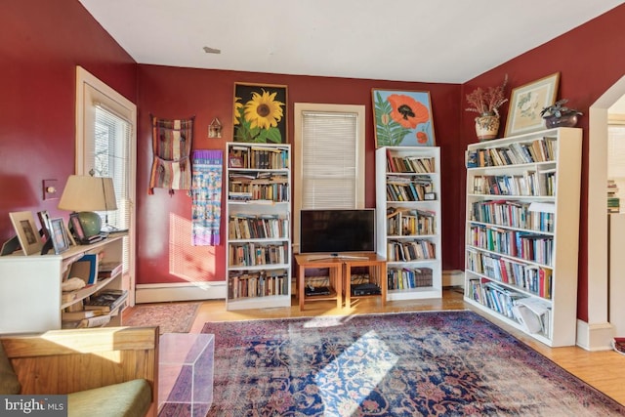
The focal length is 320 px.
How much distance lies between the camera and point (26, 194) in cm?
194

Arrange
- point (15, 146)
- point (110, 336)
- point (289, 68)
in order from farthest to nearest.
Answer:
point (289, 68) > point (15, 146) > point (110, 336)

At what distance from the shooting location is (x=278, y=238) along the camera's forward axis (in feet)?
12.1

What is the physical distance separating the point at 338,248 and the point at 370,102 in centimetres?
196

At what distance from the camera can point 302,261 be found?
3588 millimetres

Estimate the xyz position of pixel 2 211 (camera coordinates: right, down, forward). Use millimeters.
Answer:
(-1711, 16, 1746)

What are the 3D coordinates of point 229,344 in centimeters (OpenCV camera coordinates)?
(-71, 117, 273)

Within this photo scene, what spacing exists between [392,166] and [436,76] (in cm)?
132

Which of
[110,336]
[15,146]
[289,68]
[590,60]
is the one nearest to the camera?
[110,336]

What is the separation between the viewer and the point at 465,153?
414cm

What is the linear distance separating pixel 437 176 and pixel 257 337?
282 cm

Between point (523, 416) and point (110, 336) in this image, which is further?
point (523, 416)

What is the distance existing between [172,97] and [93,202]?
7.16 feet

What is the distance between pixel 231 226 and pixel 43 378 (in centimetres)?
228

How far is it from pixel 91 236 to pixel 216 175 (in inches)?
72.3

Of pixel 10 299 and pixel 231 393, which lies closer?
pixel 10 299

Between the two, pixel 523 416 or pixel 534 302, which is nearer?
pixel 523 416

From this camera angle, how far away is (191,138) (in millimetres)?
3779

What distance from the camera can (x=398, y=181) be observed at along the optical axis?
3984mm

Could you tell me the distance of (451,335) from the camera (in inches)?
114

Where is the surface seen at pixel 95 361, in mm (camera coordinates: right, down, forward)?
(-988, 697, 1438)

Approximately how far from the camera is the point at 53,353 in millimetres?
1399

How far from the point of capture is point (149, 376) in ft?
4.84
